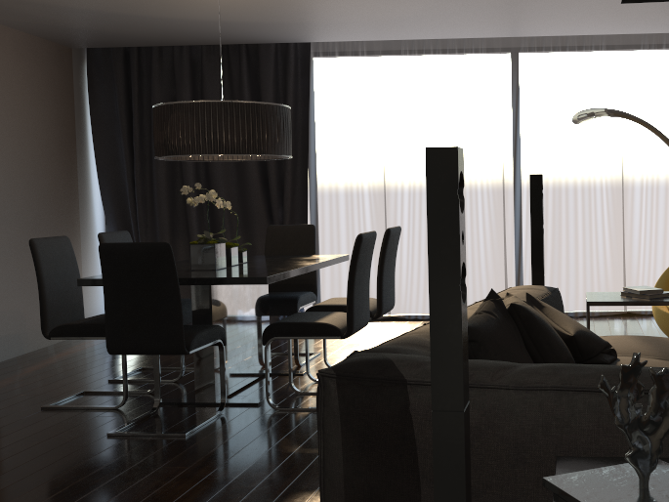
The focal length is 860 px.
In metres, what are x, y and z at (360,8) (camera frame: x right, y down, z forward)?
(0.19, -1.73, 6.15)

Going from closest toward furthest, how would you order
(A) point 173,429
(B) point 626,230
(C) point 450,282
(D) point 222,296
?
(C) point 450,282 < (A) point 173,429 < (D) point 222,296 < (B) point 626,230

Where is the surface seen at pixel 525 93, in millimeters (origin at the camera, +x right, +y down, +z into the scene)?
(1722, -1432, 7607)

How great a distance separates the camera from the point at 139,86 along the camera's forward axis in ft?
26.6

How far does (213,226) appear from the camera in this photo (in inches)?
318

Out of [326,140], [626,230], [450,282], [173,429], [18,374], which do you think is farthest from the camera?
[326,140]

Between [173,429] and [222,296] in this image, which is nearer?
[173,429]

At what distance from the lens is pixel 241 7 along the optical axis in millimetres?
6179

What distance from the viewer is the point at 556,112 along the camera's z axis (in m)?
7.63

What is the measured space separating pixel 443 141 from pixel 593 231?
161cm

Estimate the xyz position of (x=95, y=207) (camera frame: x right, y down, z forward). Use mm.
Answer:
(-2143, -400, 8321)

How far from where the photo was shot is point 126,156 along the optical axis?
26.8 ft

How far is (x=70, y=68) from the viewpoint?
792cm

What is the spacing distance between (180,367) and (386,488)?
4033mm

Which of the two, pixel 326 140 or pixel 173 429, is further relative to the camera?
pixel 326 140

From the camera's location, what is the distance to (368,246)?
4.84 metres

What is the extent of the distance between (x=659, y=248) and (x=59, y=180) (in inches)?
207

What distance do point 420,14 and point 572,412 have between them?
4719 millimetres

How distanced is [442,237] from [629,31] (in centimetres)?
578

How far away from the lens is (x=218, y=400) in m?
5.10

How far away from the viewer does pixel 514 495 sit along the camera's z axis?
2.16 metres

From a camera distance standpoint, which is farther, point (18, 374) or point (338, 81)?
point (338, 81)

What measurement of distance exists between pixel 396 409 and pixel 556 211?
18.8 ft
